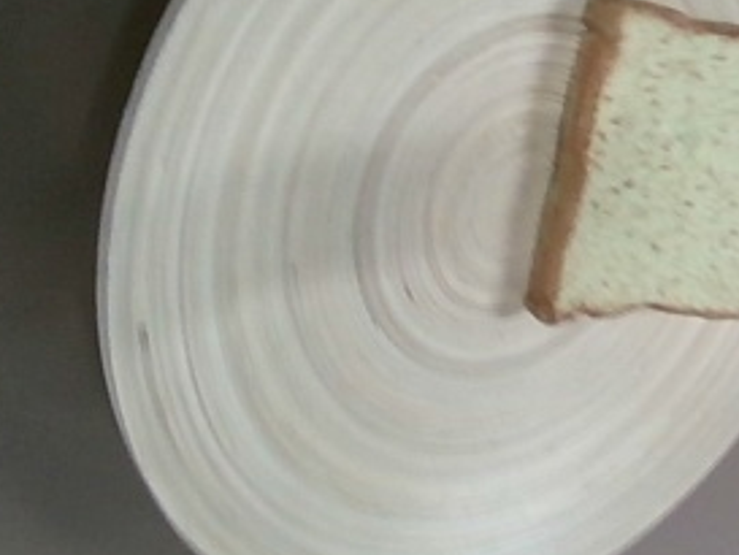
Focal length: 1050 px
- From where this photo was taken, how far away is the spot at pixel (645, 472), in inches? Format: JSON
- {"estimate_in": 16.9}
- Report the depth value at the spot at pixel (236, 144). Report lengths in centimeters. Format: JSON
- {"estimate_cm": 29.1}
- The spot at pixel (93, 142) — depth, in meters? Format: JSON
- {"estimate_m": 0.305}
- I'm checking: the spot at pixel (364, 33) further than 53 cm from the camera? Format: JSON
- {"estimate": false}
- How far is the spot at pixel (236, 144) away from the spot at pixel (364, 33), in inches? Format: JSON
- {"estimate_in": 1.9}
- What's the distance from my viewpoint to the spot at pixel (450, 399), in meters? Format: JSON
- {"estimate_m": 0.379}
